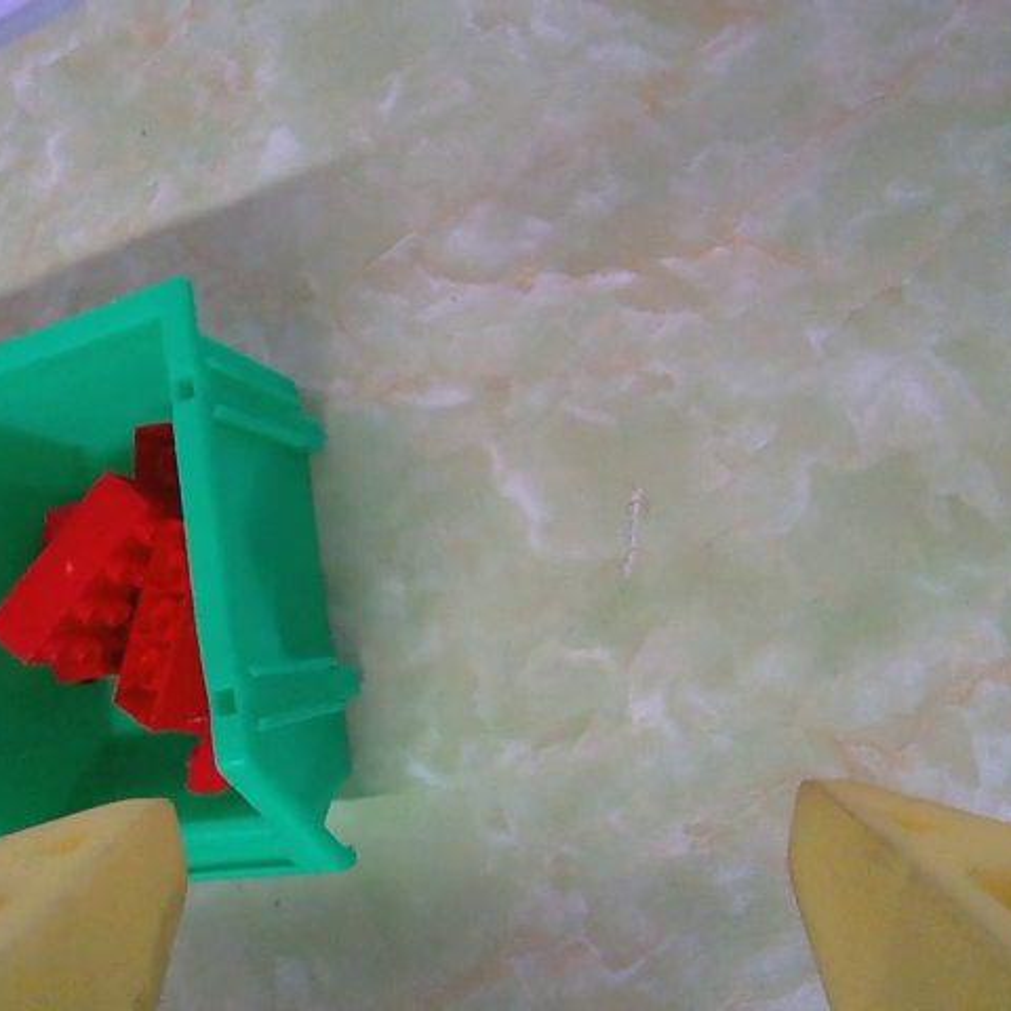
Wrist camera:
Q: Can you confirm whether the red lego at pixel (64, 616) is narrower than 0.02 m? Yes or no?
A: No
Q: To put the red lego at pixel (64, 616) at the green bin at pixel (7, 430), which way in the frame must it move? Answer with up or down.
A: Up
